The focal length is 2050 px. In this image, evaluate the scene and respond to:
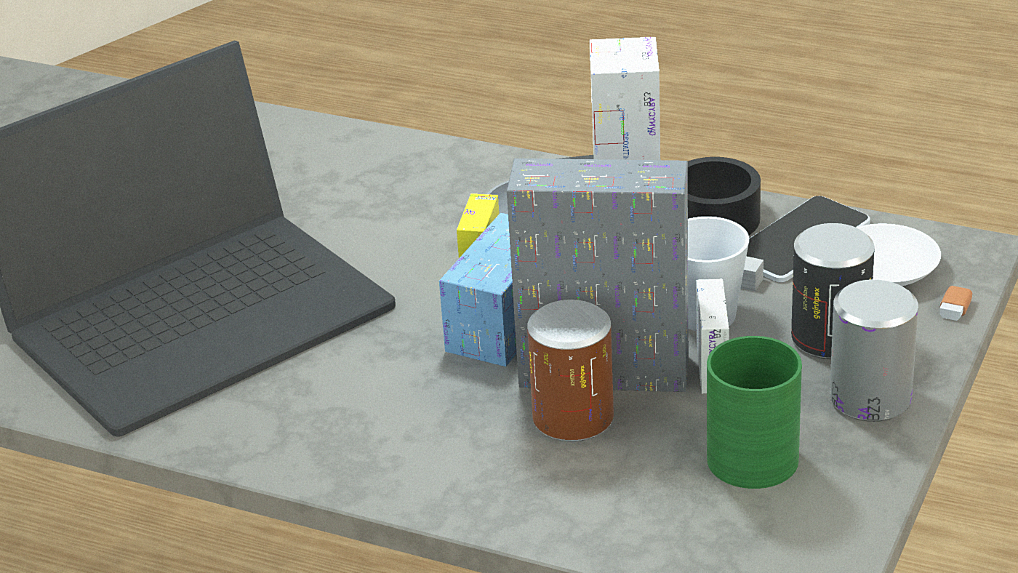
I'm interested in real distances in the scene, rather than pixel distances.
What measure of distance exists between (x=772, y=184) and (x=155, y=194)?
209.1 centimetres

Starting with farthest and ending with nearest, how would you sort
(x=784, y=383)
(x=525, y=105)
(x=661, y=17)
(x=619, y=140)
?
(x=661, y=17) → (x=525, y=105) → (x=619, y=140) → (x=784, y=383)

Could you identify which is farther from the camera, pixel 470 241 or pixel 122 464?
pixel 470 241

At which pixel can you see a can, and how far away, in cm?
(822, 279), 188.1 cm

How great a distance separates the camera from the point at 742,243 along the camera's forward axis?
6.442 ft

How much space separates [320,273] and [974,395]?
1.64 meters

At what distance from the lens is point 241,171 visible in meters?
2.14

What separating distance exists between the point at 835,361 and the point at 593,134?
1.138 feet

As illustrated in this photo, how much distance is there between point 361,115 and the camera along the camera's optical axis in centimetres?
429.8

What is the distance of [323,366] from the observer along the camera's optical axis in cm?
196.7

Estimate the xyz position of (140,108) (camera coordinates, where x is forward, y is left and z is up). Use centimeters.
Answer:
(205.4, 36.9, 17.8)

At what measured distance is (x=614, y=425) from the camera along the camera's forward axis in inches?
73.45

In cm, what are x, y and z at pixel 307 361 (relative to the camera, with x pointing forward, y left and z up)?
(197.5, 19.4, -7.2)

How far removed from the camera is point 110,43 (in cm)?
464.3

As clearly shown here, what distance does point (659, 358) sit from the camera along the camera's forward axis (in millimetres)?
1883

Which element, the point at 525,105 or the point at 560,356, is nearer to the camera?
the point at 560,356

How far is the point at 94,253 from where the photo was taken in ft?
6.75

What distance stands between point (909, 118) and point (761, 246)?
2.18m
